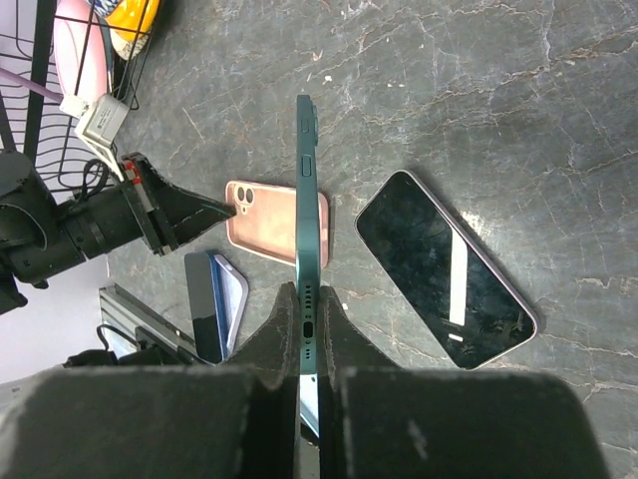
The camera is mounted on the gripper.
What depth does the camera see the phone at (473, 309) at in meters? 0.269 m
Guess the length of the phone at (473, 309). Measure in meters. 0.144 m
